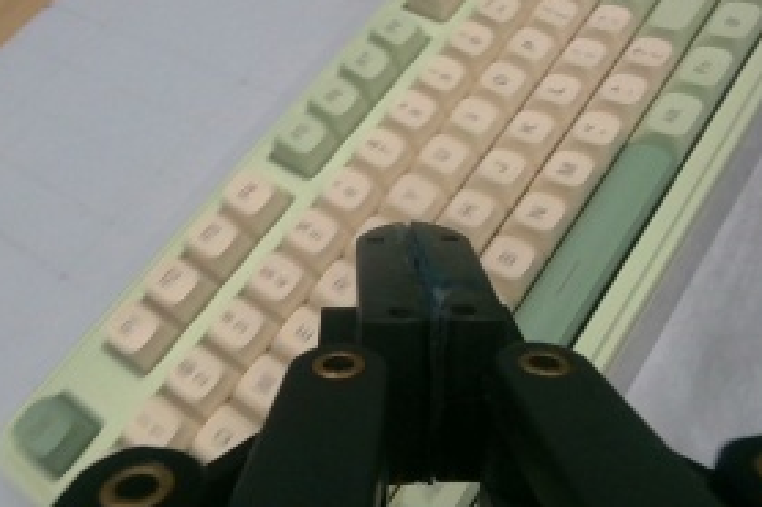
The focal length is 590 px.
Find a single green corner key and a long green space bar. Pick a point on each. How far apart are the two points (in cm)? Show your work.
Single green corner key: at (53, 428), depth ≈ 17.0 cm
Long green space bar: at (601, 237), depth ≈ 17.9 cm
Gap across the image ≈ 17.1 cm
Depth gap = 17.9 - 17.0 = 0.9 cm
Straight-line distance = sqrt(gap across the image^2 + depth gap^2) = sqrt(17.1^2 + 0.9^2) = 17.1 cm
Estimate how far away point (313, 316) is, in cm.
17.9
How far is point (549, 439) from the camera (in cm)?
6.5
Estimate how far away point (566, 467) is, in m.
0.060
